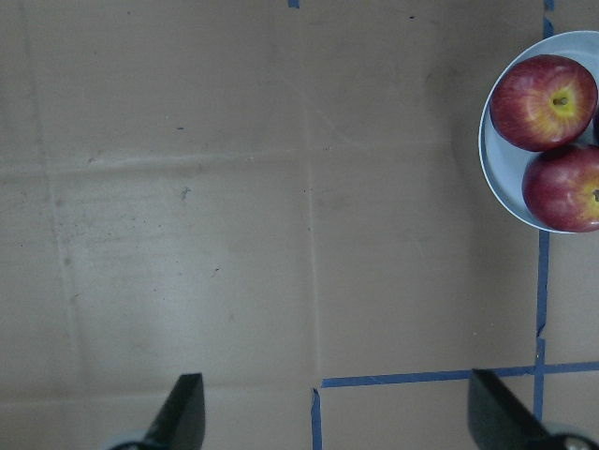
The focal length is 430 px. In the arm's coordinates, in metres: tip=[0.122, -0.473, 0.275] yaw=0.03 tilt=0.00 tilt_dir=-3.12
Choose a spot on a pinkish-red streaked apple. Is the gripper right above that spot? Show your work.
Pinkish-red streaked apple: pixel (544, 100)
Where the gripper would land: (316, 258)
Offset right in the image ≈ 0.179 m
Offset up in the image ≈ 0.137 m
Image right, in the arm's axes = (cos(yaw), sin(yaw)) = (cos(0.03), sin(0.03)) = (1.000, 0.030)
Image up, in the arm's axes = (-sin(yaw), cos(yaw)) = (-0.030, 1.000)
Move = offset right × image right + offset up × image up = 0.179 × (1.000, 0.030) + 0.137 × (-0.030, 1.000) = (0.175, 0.142) m
New position = tip + move = (0.122, -0.473) + (0.175, 0.142) = (0.297, -0.331) m
Length of the move = √(0.175² + 0.142²) = 0.225 m
Lined up (within 0.02 m)? 0.225 ≥ 0.02, so no
